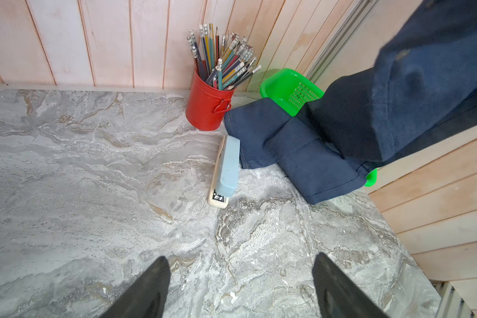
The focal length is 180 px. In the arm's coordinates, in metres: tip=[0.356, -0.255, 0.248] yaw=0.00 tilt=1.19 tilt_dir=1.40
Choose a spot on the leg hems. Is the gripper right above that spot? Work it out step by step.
Leg hems: pixel (310, 171)
Where the gripper would land: (178, 297)
Gap right in the image ~ 0.231 m
Gap up in the image ~ 0.212 m
Image right, in the arm's axes = (cos(yaw), sin(yaw)) = (cos(0.00), sin(0.00)) = (1.000, 0.000)
Image up, in the arm's axes = (-sin(yaw), cos(yaw)) = (0.000, 1.000)
Move = gap right * image right + gap up * image up = 0.231 * (1.000, 0.000) + 0.212 * (0.000, 1.000) = (0.231, 0.212) m
Goal = tip + move = (0.356, -0.255) + (0.231, 0.212) = (0.587, -0.043) m
Distance to move = sqrt(0.231**2 + 0.212**2) = 0.314 m
Lined up (within 0.02 m)? 0.314 >= 0.02, so no
